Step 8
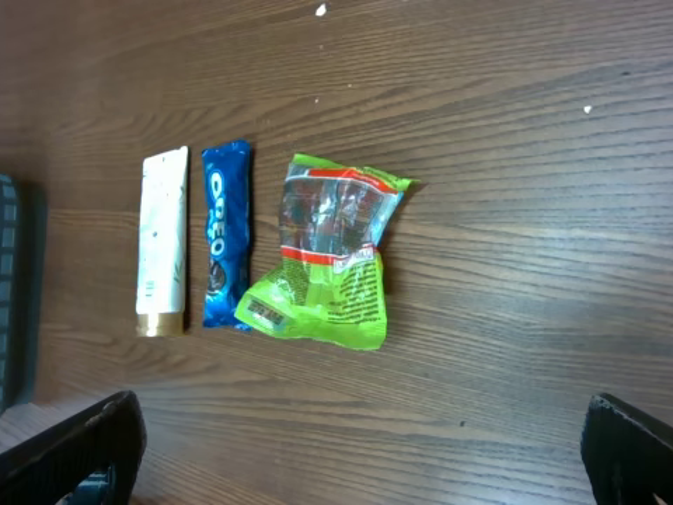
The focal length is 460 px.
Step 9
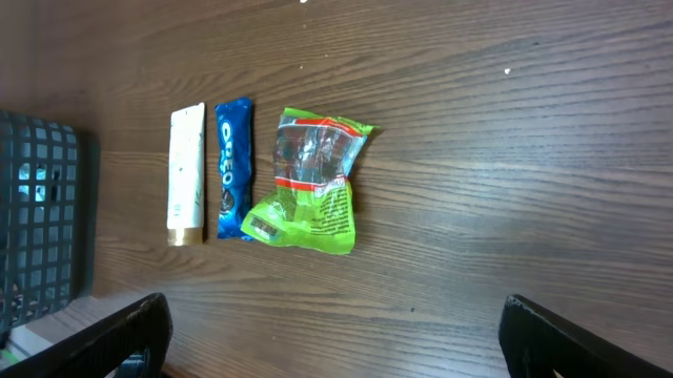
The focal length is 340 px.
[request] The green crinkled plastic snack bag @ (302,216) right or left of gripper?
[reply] Left.
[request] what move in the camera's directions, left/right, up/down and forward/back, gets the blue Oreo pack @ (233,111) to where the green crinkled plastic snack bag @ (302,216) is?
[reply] Right: 10.2 cm, down: 13.5 cm, back: 7.7 cm.
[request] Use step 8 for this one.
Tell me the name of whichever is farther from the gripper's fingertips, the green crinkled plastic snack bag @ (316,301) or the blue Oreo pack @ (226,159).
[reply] The blue Oreo pack.
